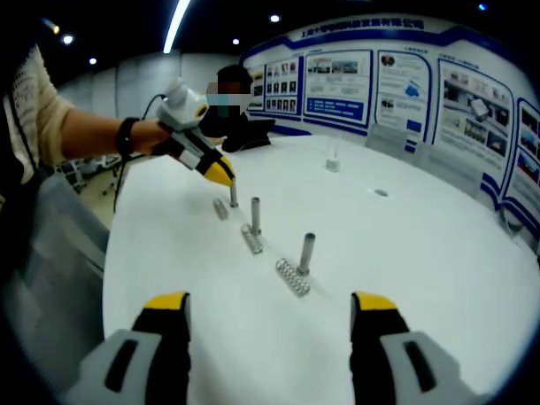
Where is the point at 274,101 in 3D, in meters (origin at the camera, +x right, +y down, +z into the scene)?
(0.091, -1.950, 3.225)

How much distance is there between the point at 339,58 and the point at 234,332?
2.842 metres

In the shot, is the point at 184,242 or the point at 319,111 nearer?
the point at 184,242

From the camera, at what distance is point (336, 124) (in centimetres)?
231.1

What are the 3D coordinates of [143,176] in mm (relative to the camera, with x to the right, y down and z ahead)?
(-401, -84, 492)

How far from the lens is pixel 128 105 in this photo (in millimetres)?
2986

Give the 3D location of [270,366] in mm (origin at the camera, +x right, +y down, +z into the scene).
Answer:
(0, 140, 114)

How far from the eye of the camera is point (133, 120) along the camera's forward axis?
0.233 m

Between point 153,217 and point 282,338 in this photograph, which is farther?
point 153,217

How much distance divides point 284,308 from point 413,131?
2153 millimetres

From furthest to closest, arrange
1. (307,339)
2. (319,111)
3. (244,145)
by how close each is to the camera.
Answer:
(319,111) → (244,145) → (307,339)

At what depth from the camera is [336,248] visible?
0.822 feet

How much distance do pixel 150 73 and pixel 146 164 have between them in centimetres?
440.8

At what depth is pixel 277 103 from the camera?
3.176m

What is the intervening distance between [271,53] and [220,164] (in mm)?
3867

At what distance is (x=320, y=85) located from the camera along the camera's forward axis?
2278 mm

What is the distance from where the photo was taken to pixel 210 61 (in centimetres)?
358.1

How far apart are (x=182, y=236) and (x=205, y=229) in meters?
0.039

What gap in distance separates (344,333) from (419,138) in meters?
2.124

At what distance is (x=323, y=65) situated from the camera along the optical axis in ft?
6.819

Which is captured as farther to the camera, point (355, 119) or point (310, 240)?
point (355, 119)

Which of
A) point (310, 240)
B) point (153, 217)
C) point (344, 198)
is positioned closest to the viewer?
point (310, 240)

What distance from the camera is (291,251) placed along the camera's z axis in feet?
0.807
